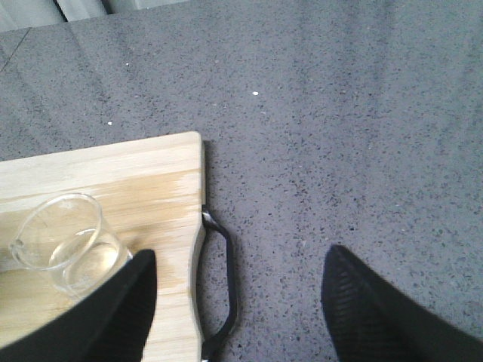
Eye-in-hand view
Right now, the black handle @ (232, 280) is 12.6 cm from the gripper tips.
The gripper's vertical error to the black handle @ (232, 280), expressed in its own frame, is 7.7 cm down.
